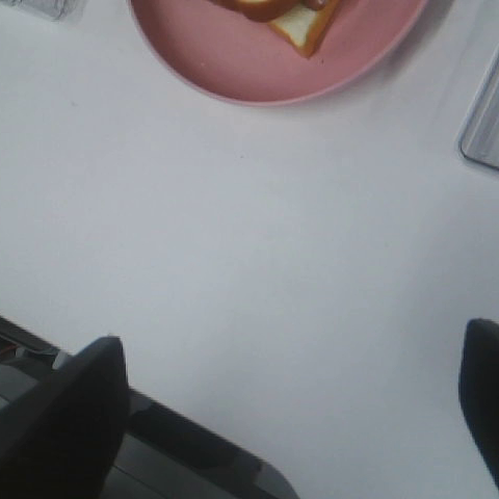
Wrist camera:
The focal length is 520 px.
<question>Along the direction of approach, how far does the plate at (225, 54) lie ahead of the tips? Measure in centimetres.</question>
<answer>About 27 centimetres along the axis.</answer>
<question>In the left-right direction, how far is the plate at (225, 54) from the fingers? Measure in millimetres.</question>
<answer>I'd say 34 millimetres left.</answer>
